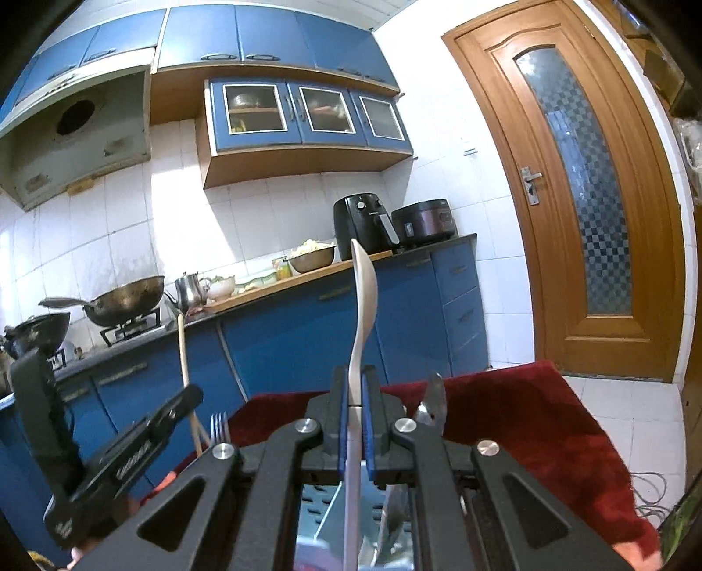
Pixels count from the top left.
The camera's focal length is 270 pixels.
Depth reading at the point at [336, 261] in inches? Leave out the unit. 49.4
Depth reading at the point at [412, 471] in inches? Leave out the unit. 2.6
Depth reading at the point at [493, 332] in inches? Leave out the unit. 53.4
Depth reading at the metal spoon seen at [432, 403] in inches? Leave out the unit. 5.1
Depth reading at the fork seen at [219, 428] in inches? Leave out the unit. 7.9
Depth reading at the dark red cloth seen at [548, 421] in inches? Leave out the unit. 8.8
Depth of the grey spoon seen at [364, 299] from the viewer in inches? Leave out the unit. 5.1
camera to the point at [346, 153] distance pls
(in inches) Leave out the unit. 45.4
